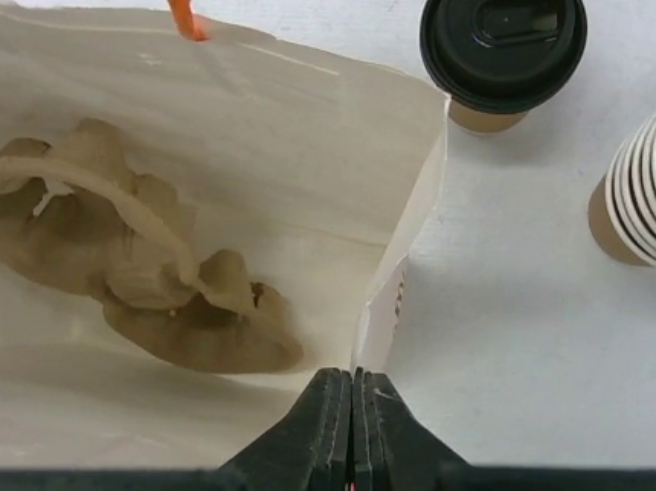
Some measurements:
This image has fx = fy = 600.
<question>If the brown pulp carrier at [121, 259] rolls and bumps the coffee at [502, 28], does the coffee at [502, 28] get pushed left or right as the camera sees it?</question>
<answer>right</answer>
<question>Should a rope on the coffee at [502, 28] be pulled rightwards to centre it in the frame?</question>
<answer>no</answer>
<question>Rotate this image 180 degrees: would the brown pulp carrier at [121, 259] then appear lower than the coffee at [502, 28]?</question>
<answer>no</answer>
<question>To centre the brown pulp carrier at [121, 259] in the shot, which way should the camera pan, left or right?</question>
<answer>left</answer>
